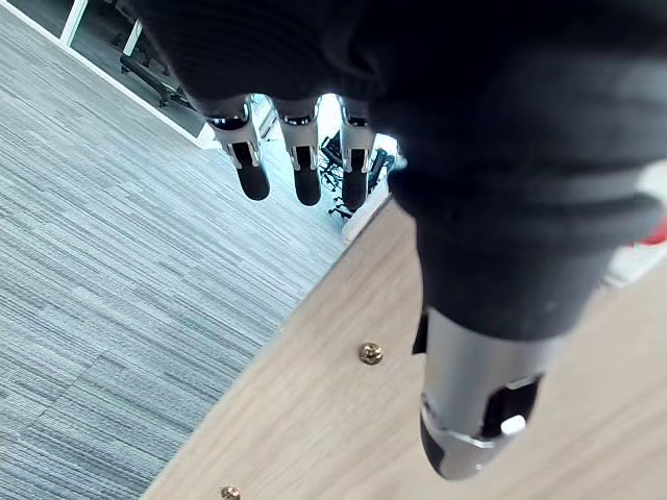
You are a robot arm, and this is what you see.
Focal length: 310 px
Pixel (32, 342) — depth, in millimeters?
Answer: approx. 694 millimeters
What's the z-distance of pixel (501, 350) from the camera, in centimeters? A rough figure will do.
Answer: approx. 6 centimeters
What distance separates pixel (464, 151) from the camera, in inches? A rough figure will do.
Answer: approx. 2 inches
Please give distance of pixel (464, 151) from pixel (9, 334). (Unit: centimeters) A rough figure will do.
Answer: approx. 99 centimeters
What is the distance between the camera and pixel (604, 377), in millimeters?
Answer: approx. 110 millimeters
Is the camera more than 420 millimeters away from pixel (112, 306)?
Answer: yes
